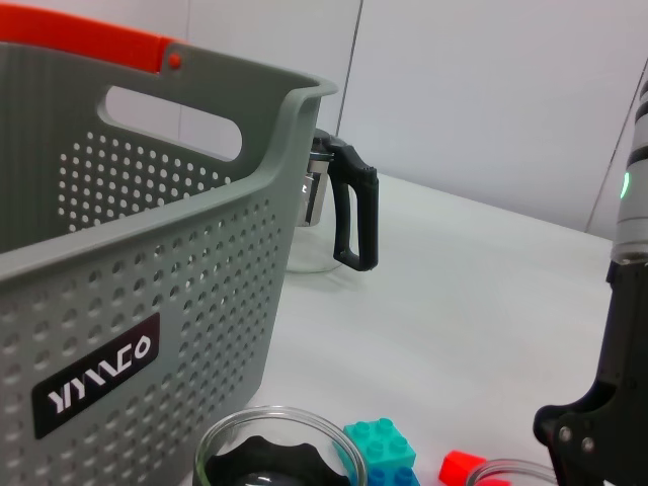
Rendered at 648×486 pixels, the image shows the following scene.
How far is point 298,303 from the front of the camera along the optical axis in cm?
51.9

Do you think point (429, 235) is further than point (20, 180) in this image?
Yes

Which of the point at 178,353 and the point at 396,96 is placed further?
the point at 396,96

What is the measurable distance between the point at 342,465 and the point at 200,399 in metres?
0.084

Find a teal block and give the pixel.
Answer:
(381, 443)

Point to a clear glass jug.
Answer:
[349,219]

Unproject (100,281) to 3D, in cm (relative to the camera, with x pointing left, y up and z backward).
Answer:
(7.0, -1.1, -20.1)

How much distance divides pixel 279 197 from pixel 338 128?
0.704 meters

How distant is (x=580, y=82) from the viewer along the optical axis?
2.746ft

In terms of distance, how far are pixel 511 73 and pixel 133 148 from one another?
62.2cm

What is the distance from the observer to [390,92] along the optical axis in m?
0.937

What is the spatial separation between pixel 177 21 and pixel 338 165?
0.218 m

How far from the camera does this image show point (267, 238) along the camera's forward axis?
12.41 inches

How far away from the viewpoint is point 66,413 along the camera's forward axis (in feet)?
0.675

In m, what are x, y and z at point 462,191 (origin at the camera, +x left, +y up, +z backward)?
(-0.221, 0.085, -0.947)

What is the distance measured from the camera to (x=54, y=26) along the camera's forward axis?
410mm

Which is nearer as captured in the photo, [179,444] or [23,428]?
[23,428]

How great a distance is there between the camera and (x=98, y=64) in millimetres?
409

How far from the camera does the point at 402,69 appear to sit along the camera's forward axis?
0.920 meters
